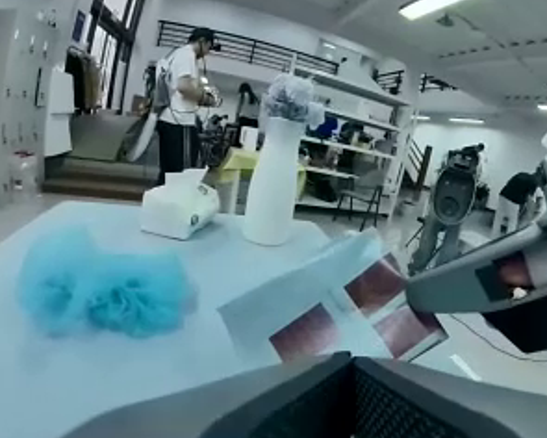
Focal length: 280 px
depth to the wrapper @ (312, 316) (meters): 0.20
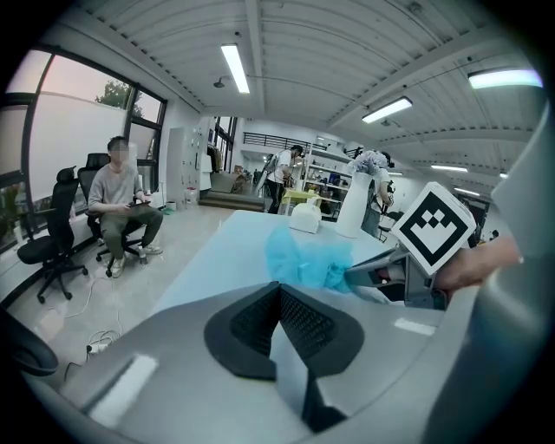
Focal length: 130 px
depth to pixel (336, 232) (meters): 0.46
